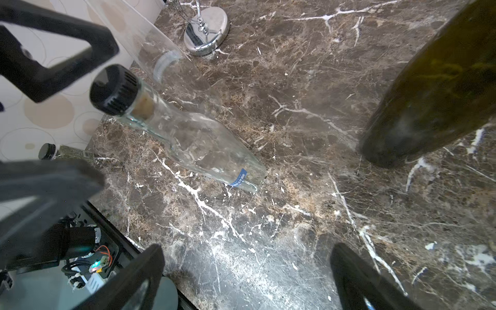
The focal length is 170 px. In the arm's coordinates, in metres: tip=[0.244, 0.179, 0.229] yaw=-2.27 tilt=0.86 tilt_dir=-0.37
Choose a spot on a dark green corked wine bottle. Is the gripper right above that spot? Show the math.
Dark green corked wine bottle: at (438, 102)
Where the gripper would land: (294, 231)
Gap right in the image ≈ 0.134 m
Gap up in the image ≈ 0.097 m
Image right, in the arm's axes = (cos(yaw), sin(yaw)) = (cos(-2.27), sin(-2.27)) = (-0.644, -0.765)
Image up, in the arm's axes = (-sin(yaw), cos(yaw)) = (0.765, -0.644)
Move = gap right × image right + gap up × image up = 0.134 × (-0.644, -0.765) + 0.097 × (0.765, -0.644) = (-0.012, -0.165) m
Goal = tip + move = (0.244, 0.179) + (-0.012, -0.165) = (0.232, 0.014) m
Distance to move = √((-0.012)² + (-0.165)²) = 0.165 m
Lined up (within 0.02 m)? 0.165 ≥ 0.02, so no
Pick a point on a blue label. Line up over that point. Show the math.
Blue label: at (243, 172)
Where the gripper would land: (294, 231)
Gap right in the image ≈ -0.052 m
Gap up in the image ≈ 0.074 m
Image right, in the arm's axes = (cos(yaw), sin(yaw)) = (cos(-2.27), sin(-2.27)) = (-0.644, -0.765)
Image up, in the arm's axes = (-sin(yaw), cos(yaw)) = (0.765, -0.644)
Move = gap right × image right + gap up × image up = -0.052 × (-0.644, -0.765) + 0.074 × (0.765, -0.644) = (0.090, -0.008) m
Goal = tip + move = (0.244, 0.179) + (0.090, -0.008) = (0.334, 0.171) m
Distance to move = √(0.090² + (-0.008)²) = 0.090 m
Lined up already (within 0.02 m)? 0.090 ≥ 0.02, so no
